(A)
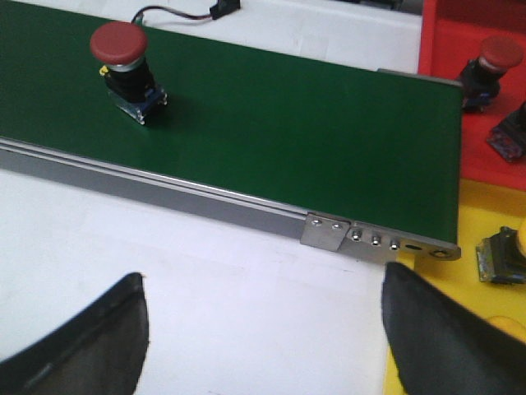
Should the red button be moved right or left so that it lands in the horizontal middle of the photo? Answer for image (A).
Right.
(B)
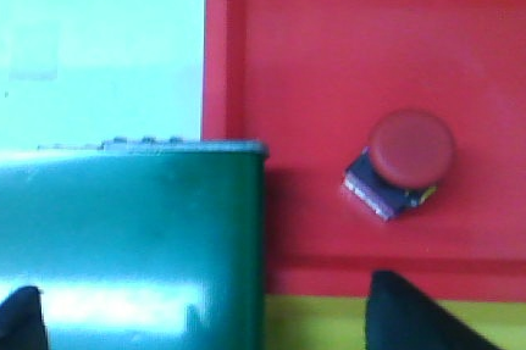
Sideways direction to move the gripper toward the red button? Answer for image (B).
Right.
